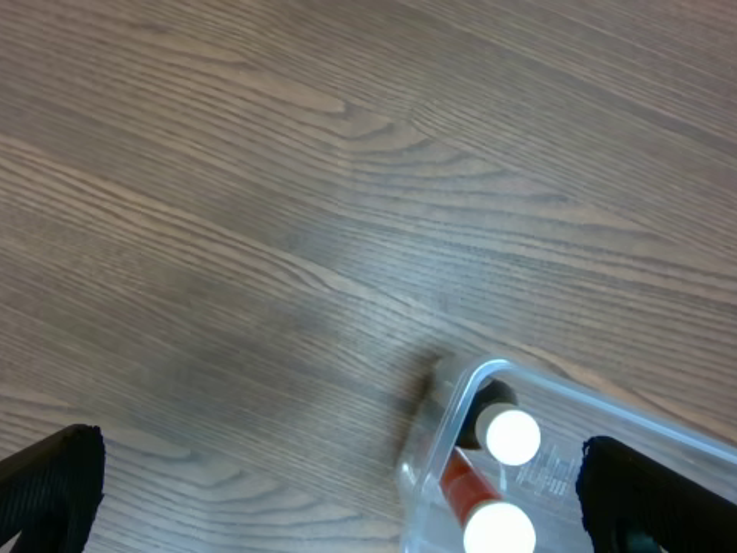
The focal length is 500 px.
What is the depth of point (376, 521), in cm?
37.1
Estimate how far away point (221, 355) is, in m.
0.366
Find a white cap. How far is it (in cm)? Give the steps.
Location: (510, 527)
Opposite edges: (465, 526), (532, 526)
Apparent span = 532 - 465 = 67 px
Physical span ~ 3.2 cm
Depth = focal length * physical span / apparent span = 500 * 3.2 / 67 = 23.9 cm
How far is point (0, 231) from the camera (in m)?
0.357
